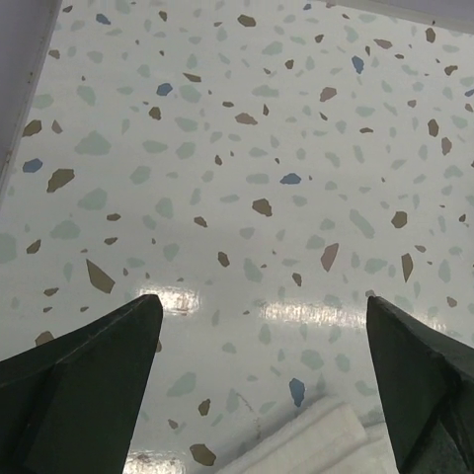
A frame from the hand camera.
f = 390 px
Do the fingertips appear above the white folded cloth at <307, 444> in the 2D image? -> Yes.
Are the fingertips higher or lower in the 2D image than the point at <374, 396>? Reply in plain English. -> In the 2D image, the fingertips appear higher than the point at <374, 396>.
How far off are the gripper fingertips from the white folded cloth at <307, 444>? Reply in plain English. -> My estimate: 17.8 cm.
